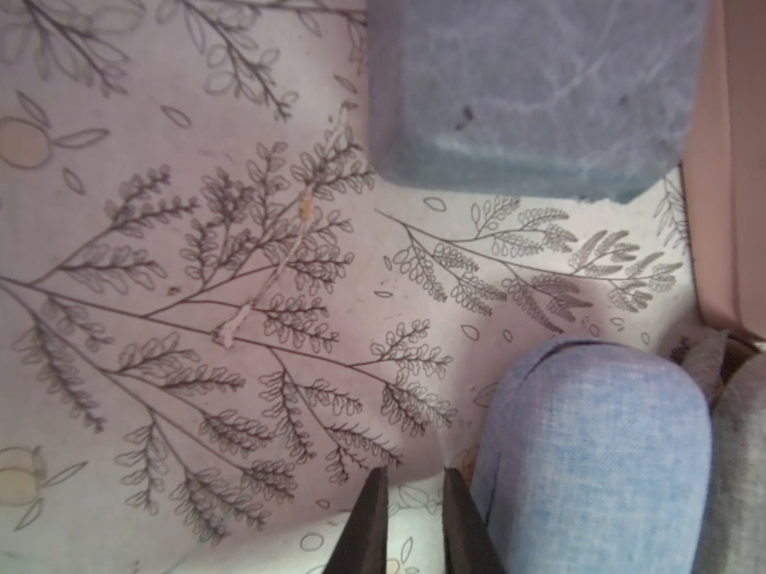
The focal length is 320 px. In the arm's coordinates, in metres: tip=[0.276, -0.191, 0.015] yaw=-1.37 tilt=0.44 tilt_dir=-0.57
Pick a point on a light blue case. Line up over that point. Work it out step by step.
Light blue case: at (593, 447)
Spot straight below the gripper: (419, 465)
Gap right in the picture ≈ 0.033 m
Gap up in the picture ≈ 0.019 m
Picture right, in the arm's axes = (cos(yaw), sin(yaw)) = (cos(-1.37), sin(-1.37)) = (0.199, -0.980)
Picture up, in the arm's axes = (-sin(yaw), cos(yaw)) = (0.980, 0.199)
Move = gap right × picture right + gap up × picture up = 0.033 × (0.199, -0.980) + 0.019 × (0.980, 0.199) = (0.025, -0.029) m
New position = tip + move = (0.276, -0.191) + (0.025, -0.029) = (0.301, -0.220) m
Distance to move = √(0.025² + (-0.029)²) = 0.038 m
Lined up before moving (within 0.02 m)? 0.038 ≥ 0.02, so no
